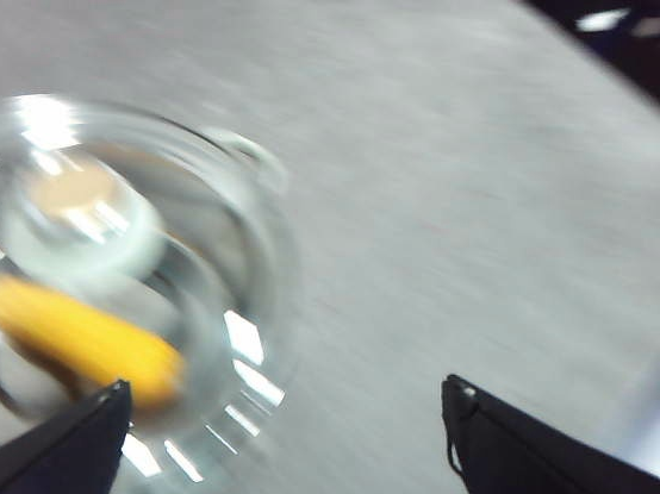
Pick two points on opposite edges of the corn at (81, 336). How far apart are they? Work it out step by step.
True size ≈ 4.0 cm
Edge pixels: (67, 368), (94, 309)
Size in pixels = √((94 − 67)² + (368 − 309)²) = 65 px
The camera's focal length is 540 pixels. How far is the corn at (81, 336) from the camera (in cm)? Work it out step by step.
Depth = focal length × true size ÷ size in pixels = 540 × 4.0 ÷ 65 = 33.2 cm
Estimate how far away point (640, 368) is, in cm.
52.2
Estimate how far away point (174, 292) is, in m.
0.417
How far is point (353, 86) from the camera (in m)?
0.648
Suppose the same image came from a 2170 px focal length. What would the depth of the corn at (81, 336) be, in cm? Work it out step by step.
Depth = focal length × true size ÷ size in pixels = 2170 × 4.0 ÷ 65 = 133.5 cm
